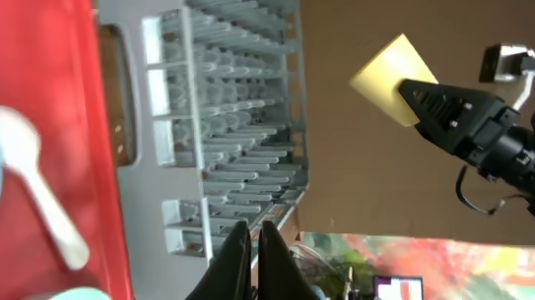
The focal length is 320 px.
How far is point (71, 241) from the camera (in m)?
0.279
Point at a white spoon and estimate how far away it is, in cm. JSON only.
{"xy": [17, 134], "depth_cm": 23.9}
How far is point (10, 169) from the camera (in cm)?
24.1
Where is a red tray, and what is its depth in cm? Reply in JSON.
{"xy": [19, 42], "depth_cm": 25.3}
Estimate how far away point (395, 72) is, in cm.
32.7
